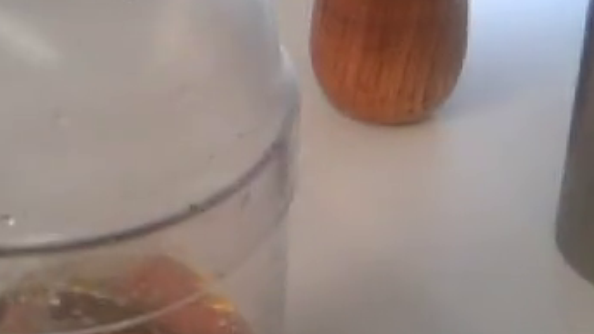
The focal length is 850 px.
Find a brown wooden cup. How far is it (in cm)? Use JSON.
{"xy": [390, 12], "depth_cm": 37.4}
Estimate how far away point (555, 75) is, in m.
0.464
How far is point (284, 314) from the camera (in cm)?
31.6
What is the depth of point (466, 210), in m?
0.369
